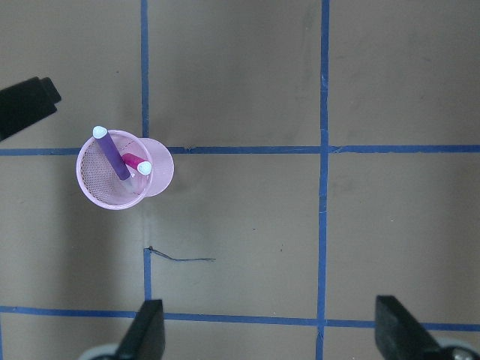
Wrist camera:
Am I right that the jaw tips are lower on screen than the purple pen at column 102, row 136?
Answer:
Yes.
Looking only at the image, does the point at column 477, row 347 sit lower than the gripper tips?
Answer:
Yes.
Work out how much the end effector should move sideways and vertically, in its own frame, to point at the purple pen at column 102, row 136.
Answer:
The alignment correction needed for the purple pen at column 102, row 136 in the gripper's own frame is 0.144 meters left and 0.079 meters up.
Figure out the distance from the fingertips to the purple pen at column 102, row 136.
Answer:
The purple pen at column 102, row 136 lies roughly 0.243 meters from the fingertips.
